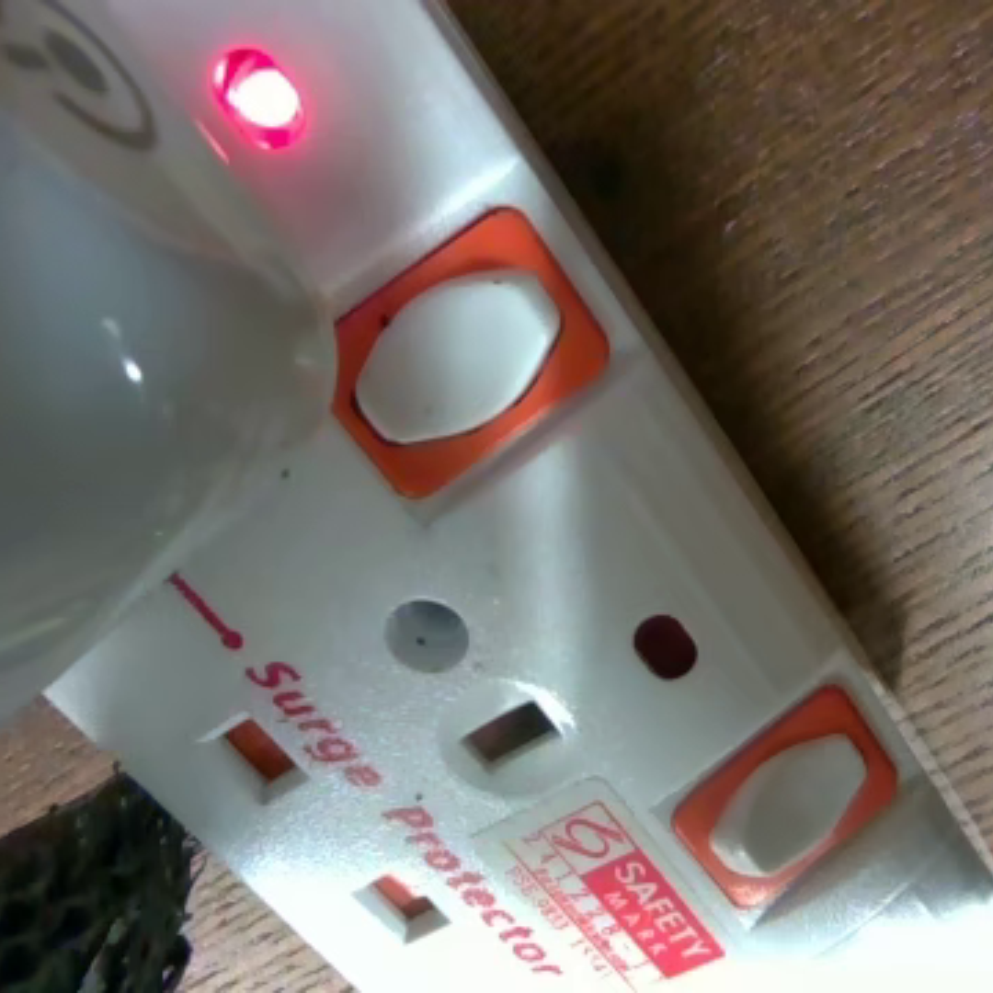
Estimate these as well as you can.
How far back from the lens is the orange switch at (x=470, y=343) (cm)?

7.1 cm.

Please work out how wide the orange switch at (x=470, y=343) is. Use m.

0.022 m.

